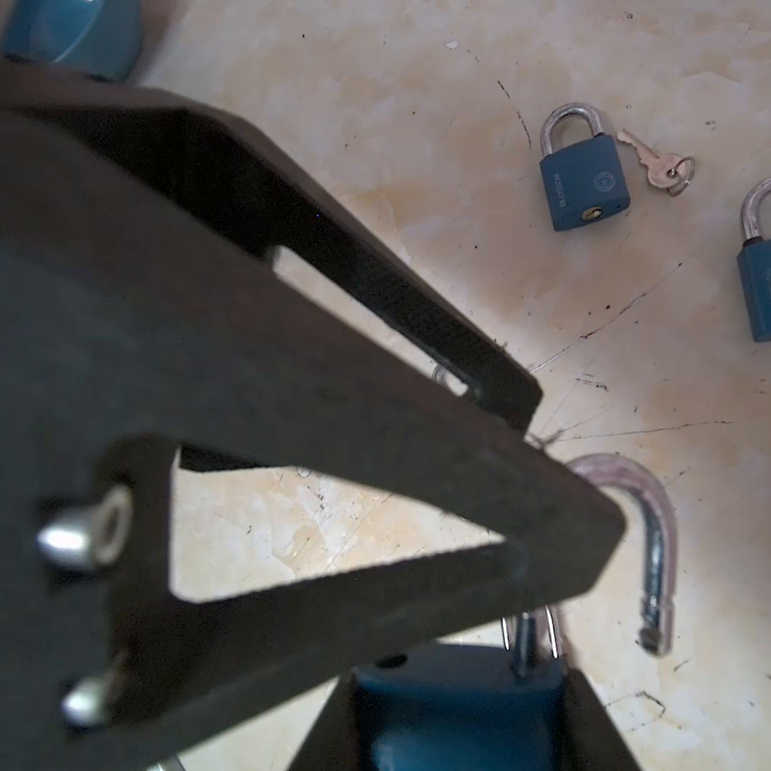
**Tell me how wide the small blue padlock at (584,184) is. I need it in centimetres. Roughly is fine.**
4

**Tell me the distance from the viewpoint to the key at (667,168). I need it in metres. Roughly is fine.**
0.24

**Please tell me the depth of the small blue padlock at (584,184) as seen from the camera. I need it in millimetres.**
241

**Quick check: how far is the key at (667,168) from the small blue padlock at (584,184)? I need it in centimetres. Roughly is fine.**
4

